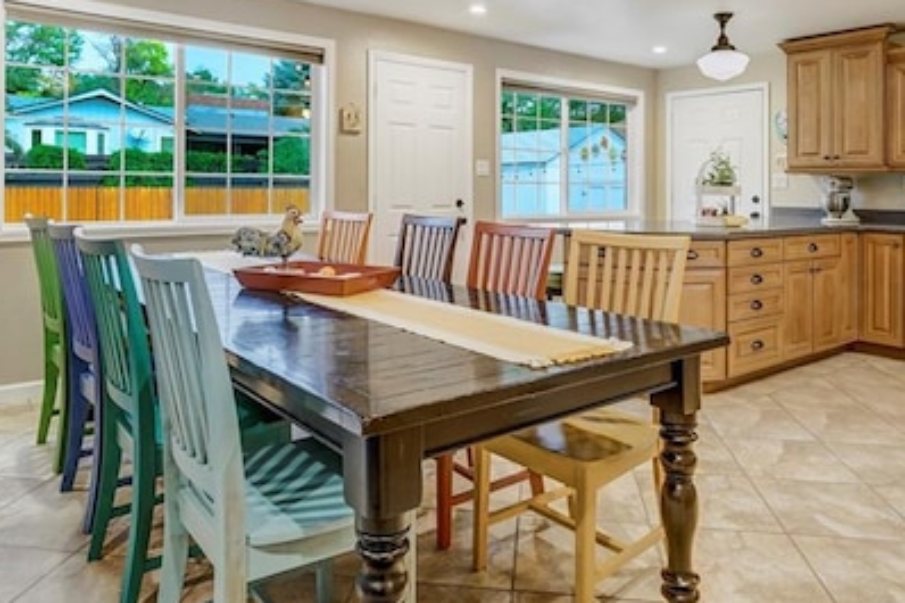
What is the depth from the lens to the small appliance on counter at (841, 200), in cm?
521.1
